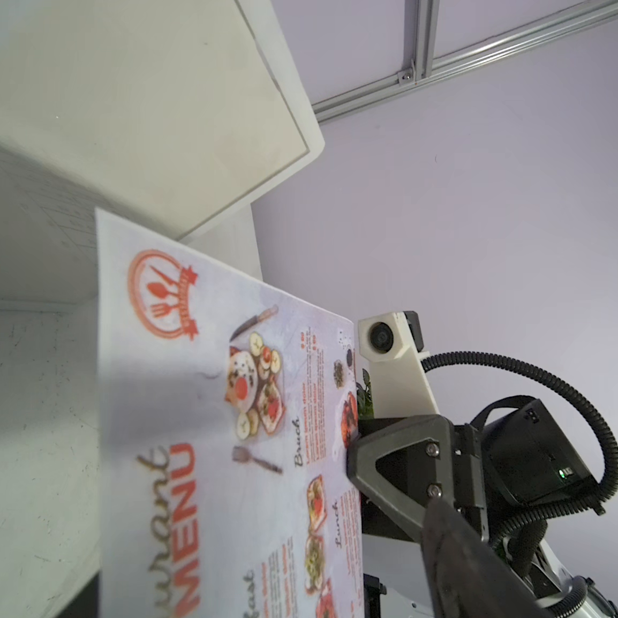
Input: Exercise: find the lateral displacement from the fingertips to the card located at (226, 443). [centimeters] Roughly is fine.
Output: left: 2
